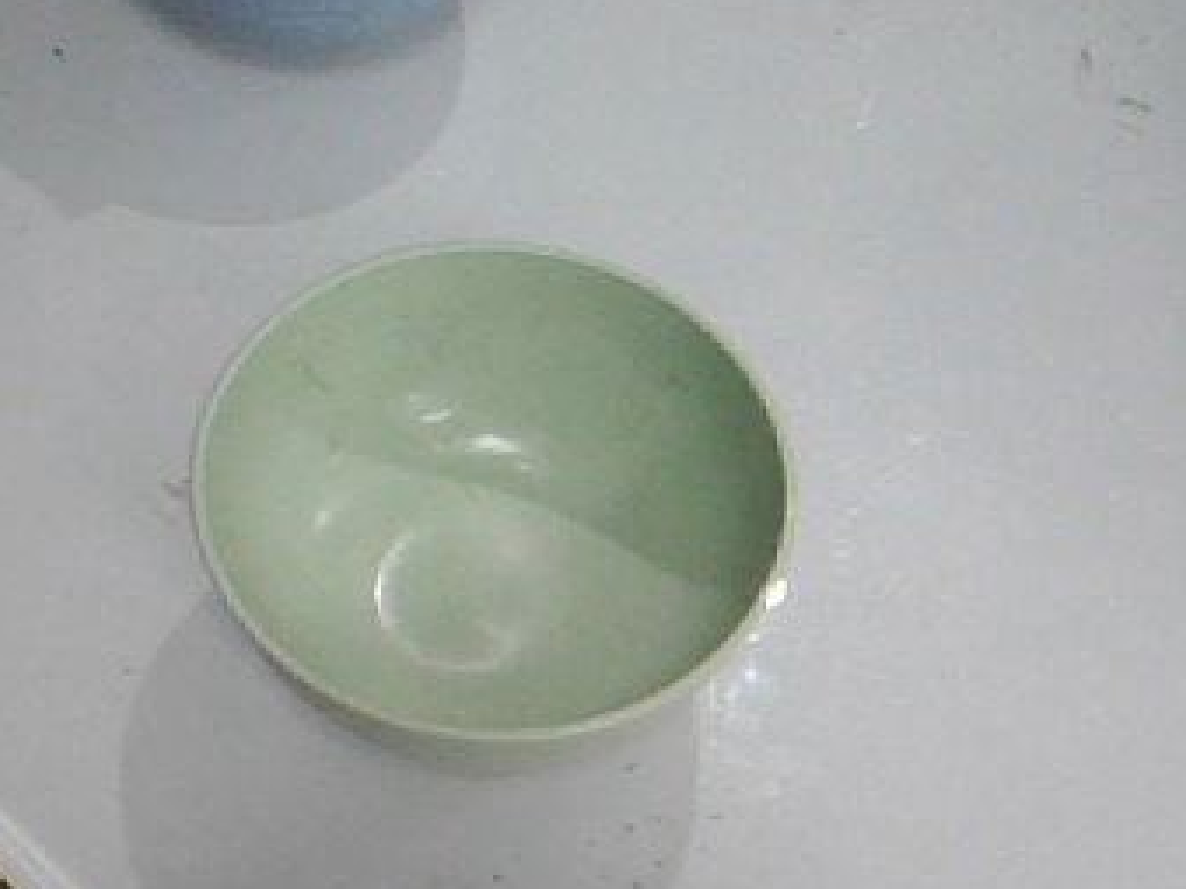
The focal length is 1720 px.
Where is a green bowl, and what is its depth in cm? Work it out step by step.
Location: (488, 484)
Edges: (298, 301), (684, 687)
Size in the image = sqrt((684 - 298)^2 + (687 - 301)^2) = 546 px
True size: about 12.4 cm
Depth = focal length * true size / size in the image = 1720 * 12.4 / 546 = 39.1 cm
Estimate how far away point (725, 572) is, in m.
0.39
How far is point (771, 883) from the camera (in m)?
0.40
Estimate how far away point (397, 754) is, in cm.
40.8
